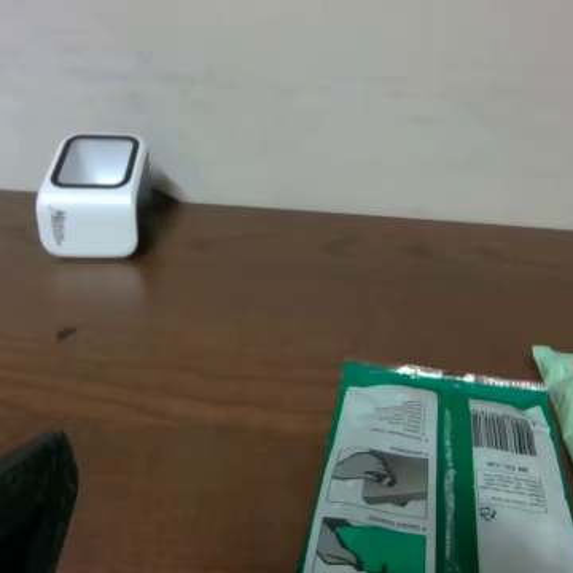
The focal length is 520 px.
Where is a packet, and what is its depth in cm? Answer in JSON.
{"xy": [443, 495], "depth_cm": 26.8}
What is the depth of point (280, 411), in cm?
33.8
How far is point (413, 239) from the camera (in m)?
0.58
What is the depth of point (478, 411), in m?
0.32
